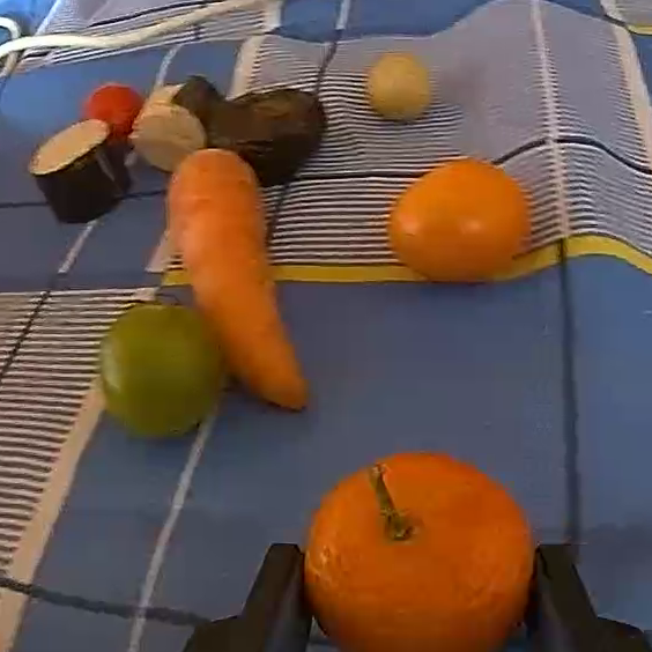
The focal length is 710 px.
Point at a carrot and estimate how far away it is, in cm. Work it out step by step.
Location: (215, 204)
Opposite edges: (195, 292), (271, 274)
Apparent size = sqrt((271 - 195)**2 + (292 - 274)**2) = 78 px
Real size ~ 2.1 cm
Depth = focal length * real size / apparent size = 710 * 2.1 / 78 = 19.1 cm
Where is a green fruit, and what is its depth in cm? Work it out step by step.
Location: (157, 361)
Opposite edges: (162, 302), (162, 436)
Apparent size = 436 - 302 = 134 px
Real size ~ 3.3 cm
Depth = focal length * real size / apparent size = 710 * 3.3 / 134 = 17.5 cm
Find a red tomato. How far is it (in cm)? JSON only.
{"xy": [113, 99], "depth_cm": 26.1}
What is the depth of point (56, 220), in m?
0.246
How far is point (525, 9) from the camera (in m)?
0.267
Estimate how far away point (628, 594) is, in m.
0.133
